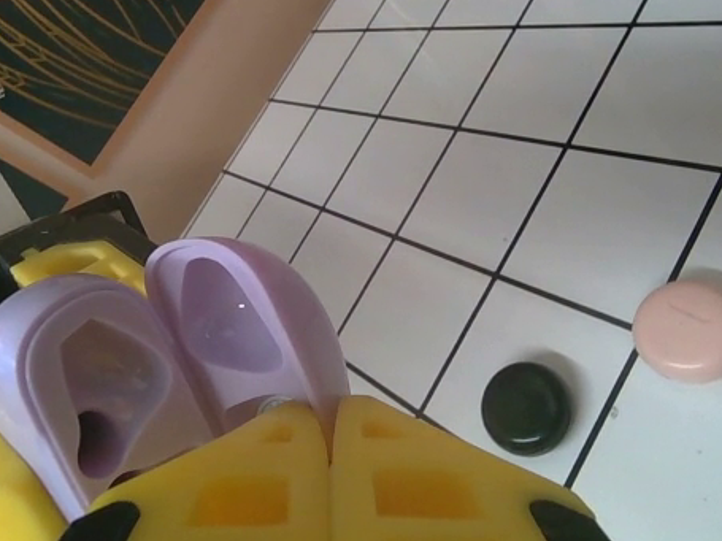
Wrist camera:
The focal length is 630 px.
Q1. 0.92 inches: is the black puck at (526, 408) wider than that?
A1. yes

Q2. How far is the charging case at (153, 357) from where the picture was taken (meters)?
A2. I'd say 0.088 meters.

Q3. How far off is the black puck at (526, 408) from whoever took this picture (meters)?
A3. Depth: 0.329 meters.

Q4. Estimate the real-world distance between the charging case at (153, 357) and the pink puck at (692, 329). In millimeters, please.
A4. 286 millimeters or so.

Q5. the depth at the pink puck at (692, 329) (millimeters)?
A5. 291 millimeters.

